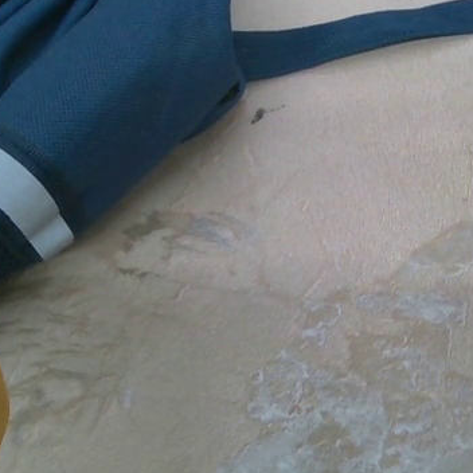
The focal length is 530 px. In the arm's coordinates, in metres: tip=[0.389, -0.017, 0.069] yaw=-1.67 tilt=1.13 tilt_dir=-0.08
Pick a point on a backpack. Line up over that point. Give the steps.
Backpack: pixel (38, 42)
Spot straight below the gripper: (289, 462)
Gap right in the picture ≈ -0.072 m
Gap up in the picture ≈ 0.105 m
Picture right, in the arm's axes = (cos(yaw), sin(yaw)) = (cos(-1.67), sin(-1.67)) = (-0.099, -0.995)
Picture up, in the arm's axes = (-sin(yaw), cos(yaw)) = (0.995, -0.099)
Move = gap right × picture right + gap up × picture up = -0.072 × (-0.099, -0.995) + 0.105 × (0.995, -0.099) = (0.112, 0.061) m
Target = tip + move = (0.389, -0.017) + (0.112, 0.061) = (0.501, 0.044) m
Length of the move = √(0.112² + 0.061²) = 0.128 m
Lined up to begin with (within 0.02 m)? 0.128 ≥ 0.02, so no
